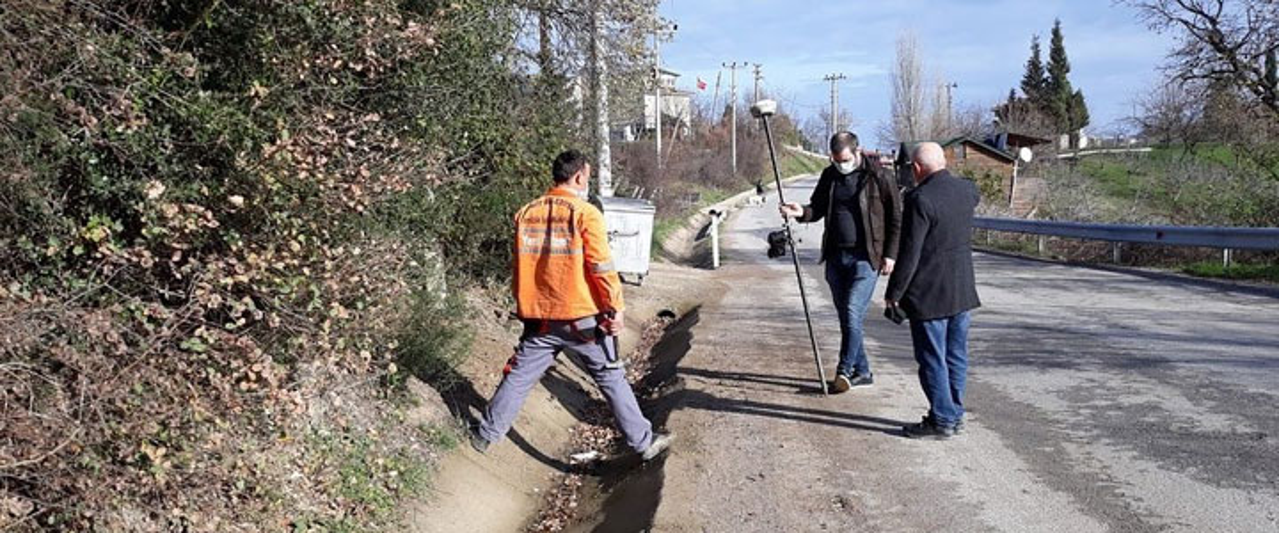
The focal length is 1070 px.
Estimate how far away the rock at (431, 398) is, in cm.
665.6
